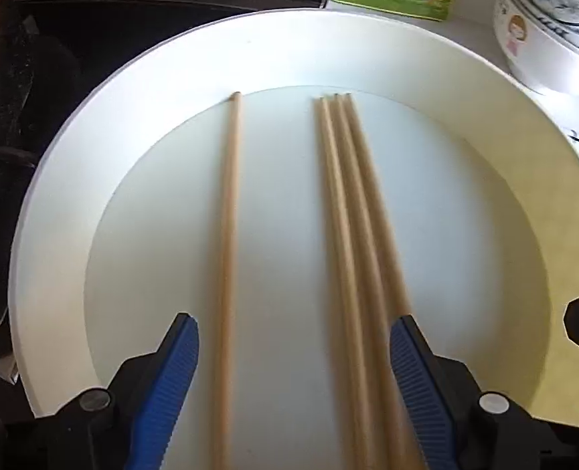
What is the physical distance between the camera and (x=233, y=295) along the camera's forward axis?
19.7cm

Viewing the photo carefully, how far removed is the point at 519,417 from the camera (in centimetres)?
6.8

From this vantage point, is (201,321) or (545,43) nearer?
(201,321)

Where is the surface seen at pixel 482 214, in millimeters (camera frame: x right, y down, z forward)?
(117, -11, 229)

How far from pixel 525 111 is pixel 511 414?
20.1 cm

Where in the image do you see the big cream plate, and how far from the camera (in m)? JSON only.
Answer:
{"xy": [55, 198], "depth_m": 0.169}

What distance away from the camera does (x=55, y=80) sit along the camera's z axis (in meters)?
0.230

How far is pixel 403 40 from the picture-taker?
0.226 meters

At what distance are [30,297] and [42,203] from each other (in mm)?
43

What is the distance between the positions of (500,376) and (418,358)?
0.127 metres

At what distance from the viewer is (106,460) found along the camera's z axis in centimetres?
6.5

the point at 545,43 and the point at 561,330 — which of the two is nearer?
the point at 561,330

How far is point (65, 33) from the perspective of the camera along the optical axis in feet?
1.092

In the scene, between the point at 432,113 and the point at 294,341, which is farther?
the point at 432,113

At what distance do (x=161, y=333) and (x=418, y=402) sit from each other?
0.133m

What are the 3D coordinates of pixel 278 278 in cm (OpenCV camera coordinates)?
(-0.5, 2.2, 20.3)

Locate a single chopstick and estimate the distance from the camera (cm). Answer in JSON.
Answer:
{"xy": [227, 279], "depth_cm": 19.9}

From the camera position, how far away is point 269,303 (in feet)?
0.647

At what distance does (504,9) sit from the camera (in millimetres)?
282
